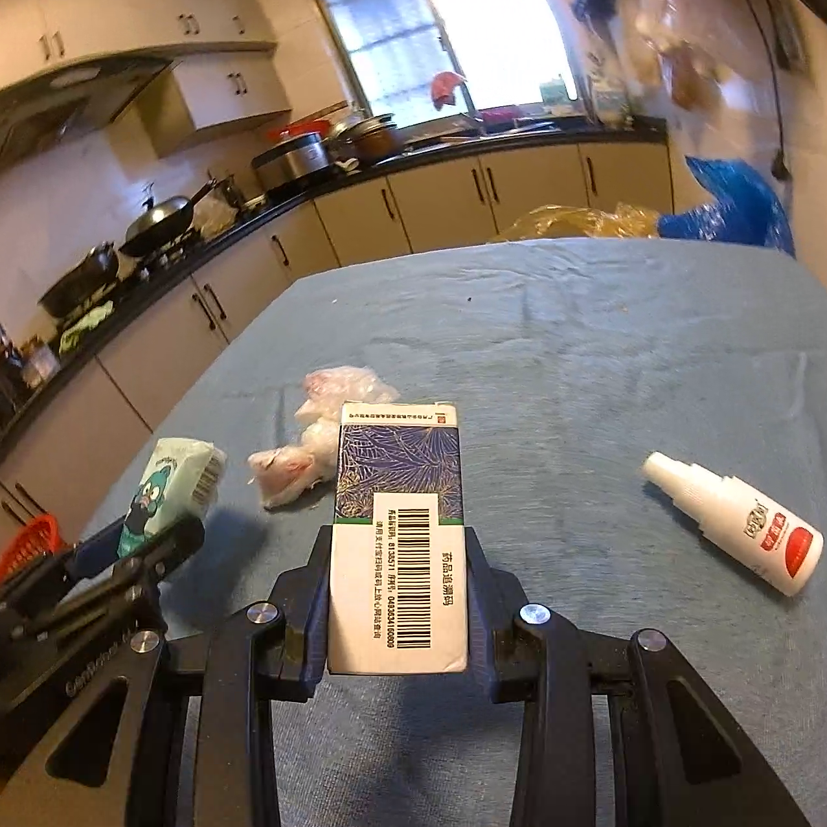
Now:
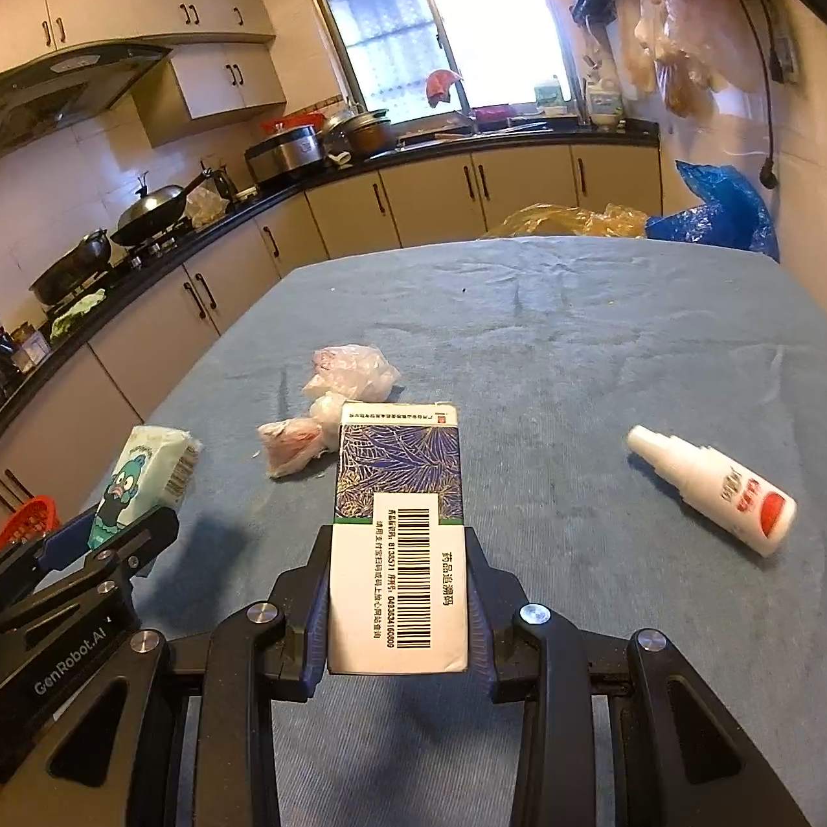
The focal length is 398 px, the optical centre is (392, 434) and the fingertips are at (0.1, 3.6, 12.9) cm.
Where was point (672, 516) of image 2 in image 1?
[690, 551]
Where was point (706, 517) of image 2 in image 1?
[727, 554]
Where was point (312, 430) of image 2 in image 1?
[304, 460]
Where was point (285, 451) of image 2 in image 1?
[277, 481]
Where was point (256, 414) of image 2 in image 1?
[256, 436]
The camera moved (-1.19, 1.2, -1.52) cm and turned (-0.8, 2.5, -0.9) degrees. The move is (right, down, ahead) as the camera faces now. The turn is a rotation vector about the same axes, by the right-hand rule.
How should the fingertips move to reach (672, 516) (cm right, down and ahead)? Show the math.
Match in image 1: (690, 551)
Lens distortion: too large to triangulate
Depth by eye ≈ 15.4 cm
Right of the camera ≈ 13.5 cm
Down from the camera ≈ 4.0 cm
From the fingertips = (right, down, depth) − fingertips = (13.5, 4.0, 15.4) − (0.1, 3.6, 12.9) = (13.4, 0.4, 2.5) cm
Between the fingers? no
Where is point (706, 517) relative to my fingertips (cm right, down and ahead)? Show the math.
Match in image 1: (727, 554)
Lens distortion: too large to triangulate
Depth by eye ≈ 14.7 cm
Right of the camera ≈ 15.4 cm
Down from the camera ≈ 4.1 cm
From the fingertips = (right, down, depth) − fingertips = (15.4, 4.1, 14.7) − (0.1, 3.6, 12.9) = (15.3, 0.5, 1.8) cm
Between the fingers? no
